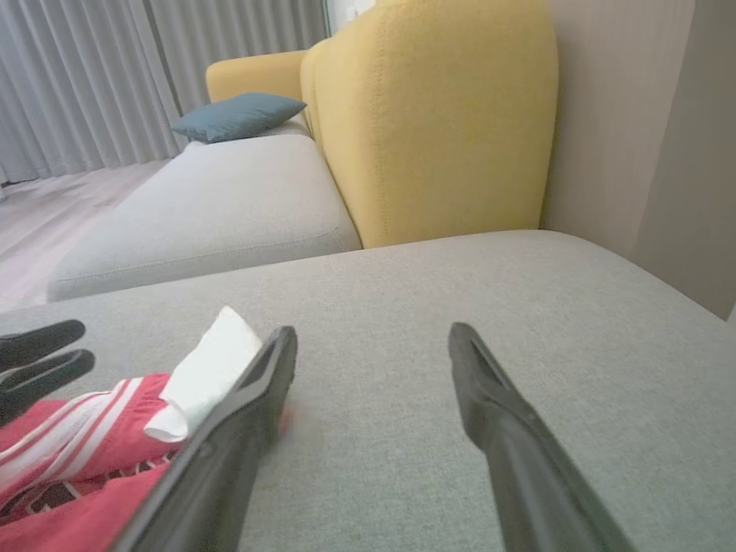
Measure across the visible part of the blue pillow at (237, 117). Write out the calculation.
Physical size ≈ 53.7 cm
Endpoints: (182, 134), (297, 100)
Size in the image = √((297 - 182)² + (134 - 100)²) = 120 px
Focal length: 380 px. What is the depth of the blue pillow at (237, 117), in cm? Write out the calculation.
Distance from the camera = focal length × physical size / size in the image = 380 × 53.7 / 120 = 170.1 cm
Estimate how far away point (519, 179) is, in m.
0.611
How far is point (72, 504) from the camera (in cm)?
20.8
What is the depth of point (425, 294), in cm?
38.6
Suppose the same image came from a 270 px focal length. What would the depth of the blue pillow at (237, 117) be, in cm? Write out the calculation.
Distance from the camera = focal length × physical size / size in the image = 270 × 53.7 / 120 = 120.8 cm
